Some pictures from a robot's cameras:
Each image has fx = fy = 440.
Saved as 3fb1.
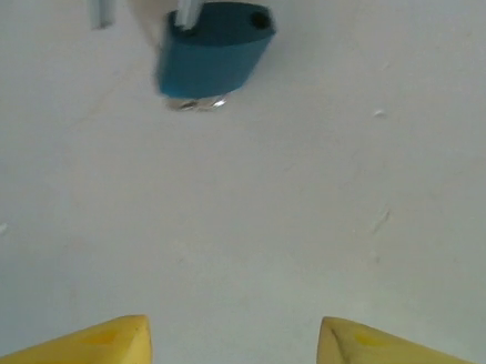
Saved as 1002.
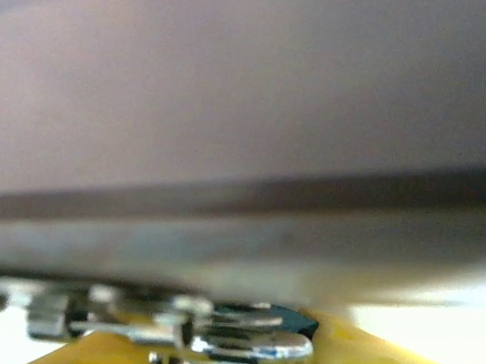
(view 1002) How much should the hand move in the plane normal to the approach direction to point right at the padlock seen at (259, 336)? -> right 0.004 meters, up 0.021 meters
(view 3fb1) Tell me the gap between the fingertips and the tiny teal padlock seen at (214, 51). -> 0.063 meters
